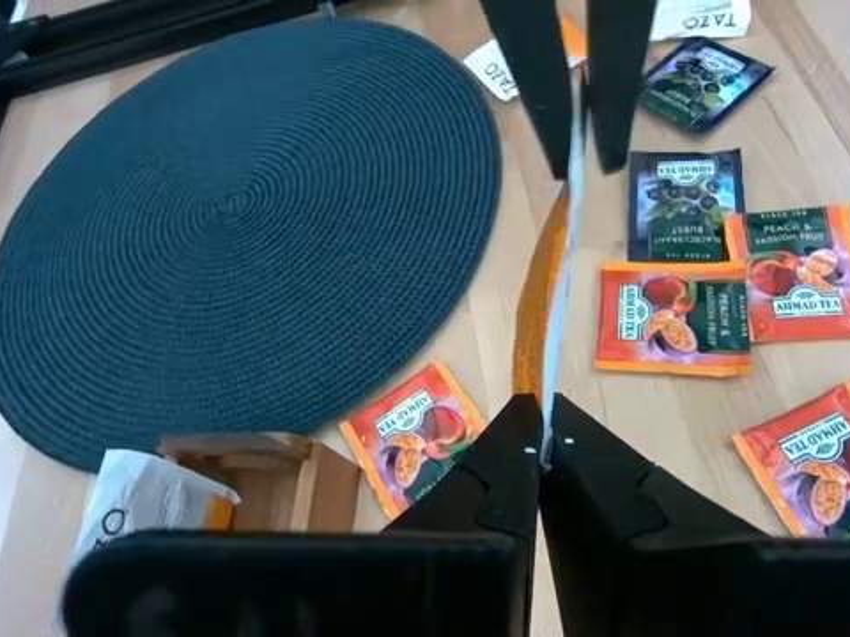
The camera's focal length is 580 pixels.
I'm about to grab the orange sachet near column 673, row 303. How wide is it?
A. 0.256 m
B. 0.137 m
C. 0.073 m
C
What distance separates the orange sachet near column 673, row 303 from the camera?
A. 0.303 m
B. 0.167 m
A
